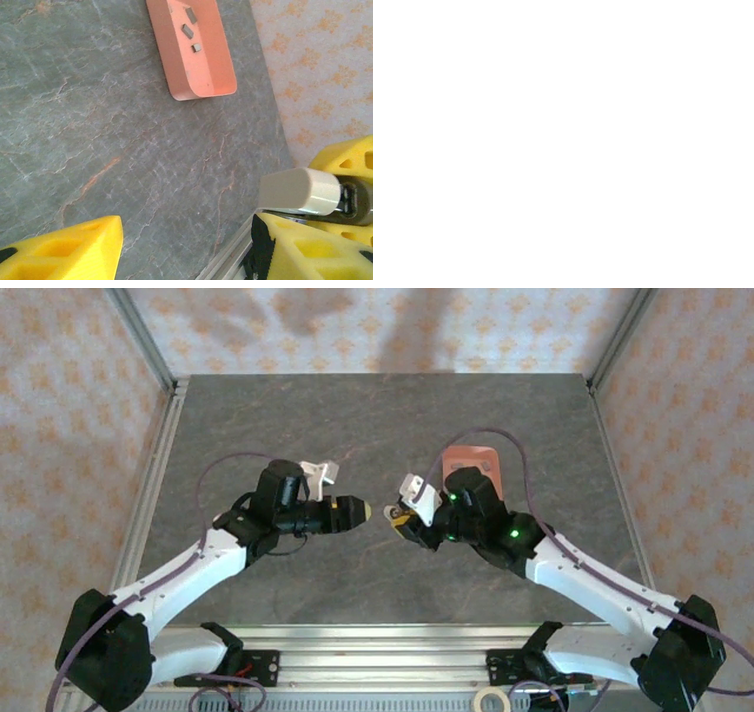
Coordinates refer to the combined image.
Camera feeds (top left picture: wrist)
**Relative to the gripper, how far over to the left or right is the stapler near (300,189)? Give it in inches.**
2.2 inches to the right

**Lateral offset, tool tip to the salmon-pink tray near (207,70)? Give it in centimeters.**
3.5 centimeters to the right

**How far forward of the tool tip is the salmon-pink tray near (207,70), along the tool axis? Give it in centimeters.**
~35.6 centimeters

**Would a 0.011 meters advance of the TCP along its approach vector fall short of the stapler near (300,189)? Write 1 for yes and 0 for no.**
1

